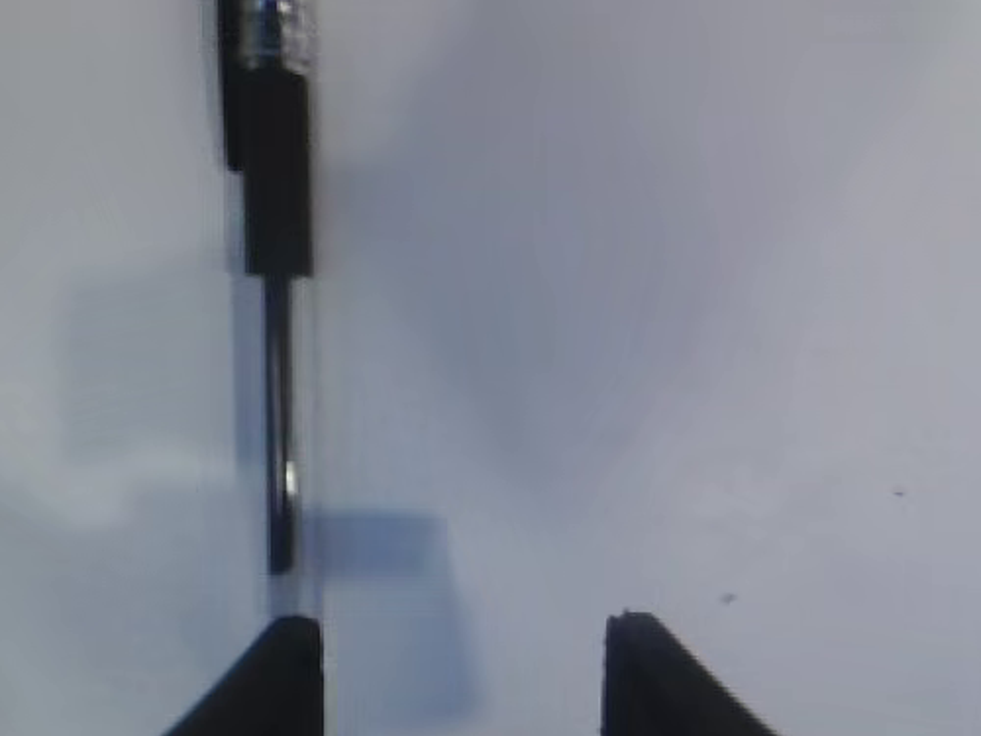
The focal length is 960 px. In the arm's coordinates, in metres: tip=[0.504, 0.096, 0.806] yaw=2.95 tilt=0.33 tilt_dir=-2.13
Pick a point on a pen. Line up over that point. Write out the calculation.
Pen: at (265, 30)
Where the gripper would land: (434, 607)
Gap right in the image ≈ -0.027 m
Gap up in the image ≈ 0.090 m
Image right, in the arm's axes = (cos(yaw), sin(yaw)) = (cos(2.95), sin(2.95)) = (-0.982, 0.190)
Image up, in the arm's axes = (-sin(yaw), cos(yaw)) = (-0.190, -0.982)
Move = gap right * image right + gap up * image up = -0.027 * (-0.982, 0.190) + 0.090 * (-0.190, -0.982) = (0.009, -0.094) m
Target = tip + move = (0.504, 0.096) + (0.009, -0.094) = (0.513, 0.002) m
Distance to move = sqrt(0.009^2 + (-0.094)^2) = 0.094 m
Already lined up (within 0.02 m)? 0.094 >= 0.02, so no
